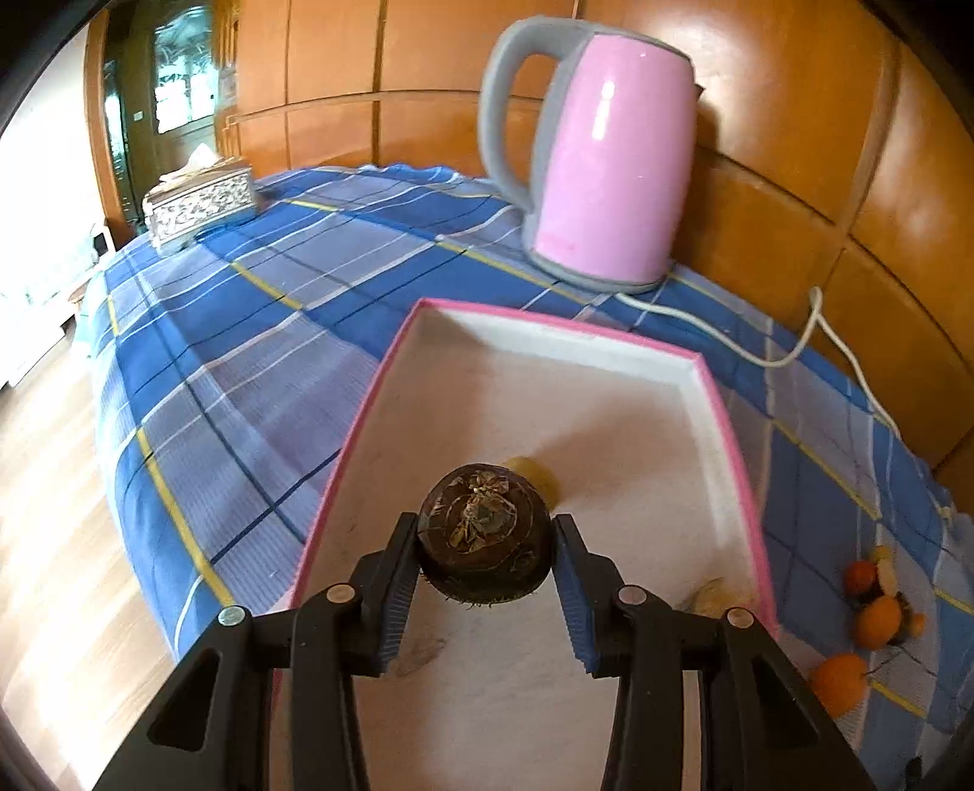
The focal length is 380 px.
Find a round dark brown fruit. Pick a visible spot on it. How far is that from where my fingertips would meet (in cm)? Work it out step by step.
Where the fingertips would meet: at (483, 521), depth ~ 13.1 cm
Round dark brown fruit: at (486, 536), depth ~ 9.8 cm
Forward = object depth - fingertip depth = 9.8 - 13.1 = -3.3 cm
Right of the fingertips ~ 0.1 cm
Down from the fingertips ~ -0.5 cm
Straight-line distance = sqrt(forward**2 + right**2 + down**2) = sqrt((-3.3)**2 + 0.1**2 + (-0.5)**2) = 3.3 cm
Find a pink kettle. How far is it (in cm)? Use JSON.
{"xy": [609, 163], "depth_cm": 22.9}
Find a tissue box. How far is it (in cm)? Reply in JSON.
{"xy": [201, 200], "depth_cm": 33.4}
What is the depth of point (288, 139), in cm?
66.9
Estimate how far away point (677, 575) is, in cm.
15.2
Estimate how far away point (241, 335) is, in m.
0.24
